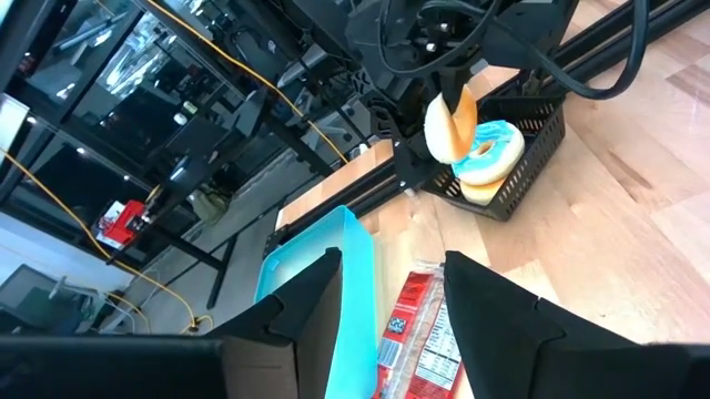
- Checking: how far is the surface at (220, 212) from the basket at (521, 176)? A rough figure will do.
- 3.8m.
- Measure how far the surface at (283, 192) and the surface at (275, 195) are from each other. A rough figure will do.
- 0.1m.
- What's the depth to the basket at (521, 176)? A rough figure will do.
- 0.4m.
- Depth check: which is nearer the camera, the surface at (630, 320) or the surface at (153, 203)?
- The surface at (630, 320).
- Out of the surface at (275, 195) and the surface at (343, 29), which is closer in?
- The surface at (343, 29).
